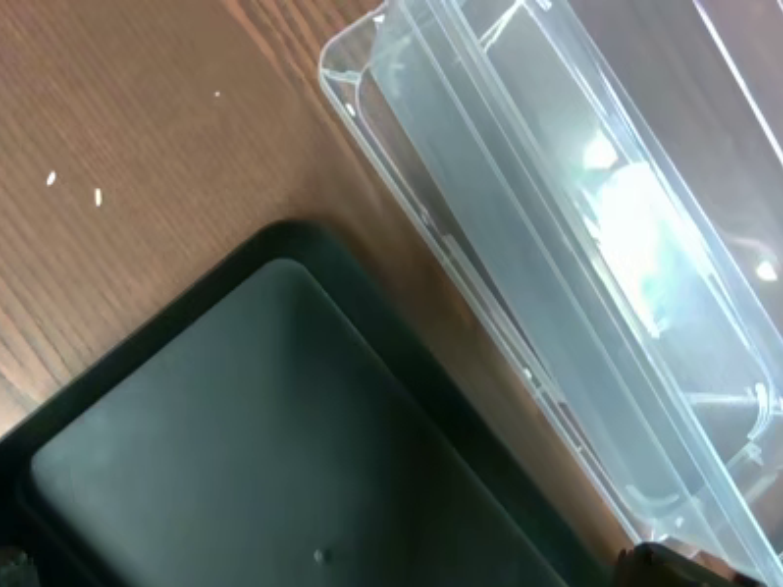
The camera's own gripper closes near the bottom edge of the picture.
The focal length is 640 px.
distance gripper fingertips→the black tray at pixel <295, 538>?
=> 21.4 cm
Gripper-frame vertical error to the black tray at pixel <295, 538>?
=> down: 13.9 cm
